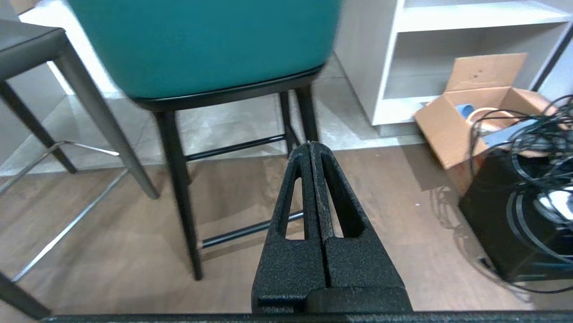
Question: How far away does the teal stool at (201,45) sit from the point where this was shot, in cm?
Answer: Approx. 37.9cm.

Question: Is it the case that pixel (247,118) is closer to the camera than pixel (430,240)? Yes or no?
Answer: No.

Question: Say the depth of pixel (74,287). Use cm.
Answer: Approx. 78.4cm.

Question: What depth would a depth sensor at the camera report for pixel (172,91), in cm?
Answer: Approx. 42.2cm.

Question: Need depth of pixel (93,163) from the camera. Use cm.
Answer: Approx. 112.6cm.

